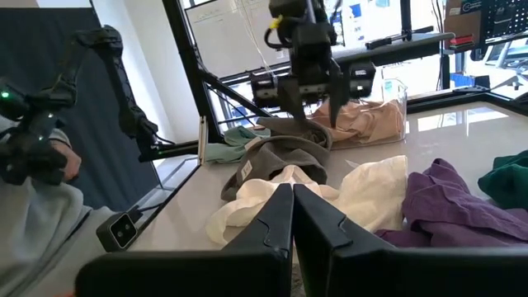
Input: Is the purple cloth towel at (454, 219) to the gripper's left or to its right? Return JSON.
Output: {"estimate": "right"}
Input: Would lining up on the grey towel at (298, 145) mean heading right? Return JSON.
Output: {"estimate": true}
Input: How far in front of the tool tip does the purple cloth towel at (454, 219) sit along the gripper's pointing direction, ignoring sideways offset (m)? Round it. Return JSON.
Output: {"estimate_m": 0.10}
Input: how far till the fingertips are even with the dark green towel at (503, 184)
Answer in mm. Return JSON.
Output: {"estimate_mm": 172}
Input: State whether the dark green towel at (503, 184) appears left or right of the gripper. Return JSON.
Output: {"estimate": "right"}
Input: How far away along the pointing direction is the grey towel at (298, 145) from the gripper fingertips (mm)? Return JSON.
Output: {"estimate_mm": 360}
